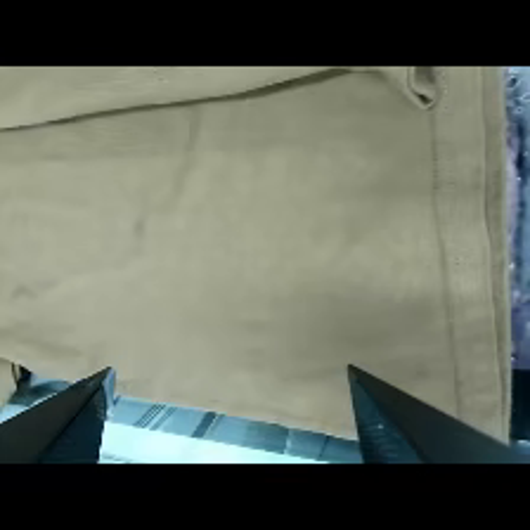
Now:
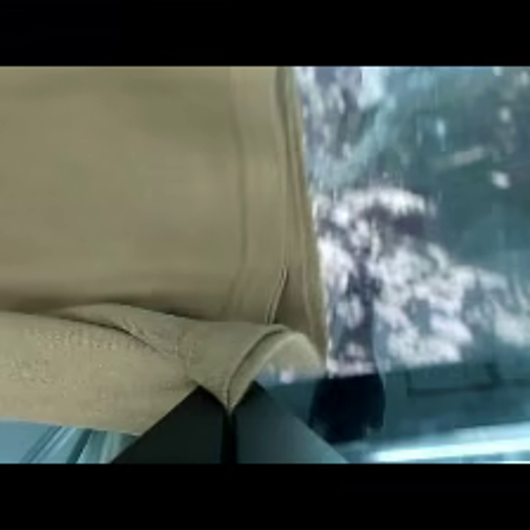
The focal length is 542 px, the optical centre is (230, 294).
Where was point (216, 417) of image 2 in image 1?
on the gripper
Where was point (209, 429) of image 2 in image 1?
on the gripper
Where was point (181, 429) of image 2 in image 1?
on the gripper
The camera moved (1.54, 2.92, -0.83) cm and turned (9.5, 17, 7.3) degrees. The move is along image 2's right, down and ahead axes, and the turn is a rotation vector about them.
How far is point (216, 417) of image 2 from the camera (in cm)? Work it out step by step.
In image 1: it moves with the camera, so can't triangulate
Depth by eye ≈ 15.4 cm
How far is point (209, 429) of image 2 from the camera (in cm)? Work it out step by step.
In image 1: it moves with the camera, so can't triangulate
Depth by eye ≈ 14.5 cm
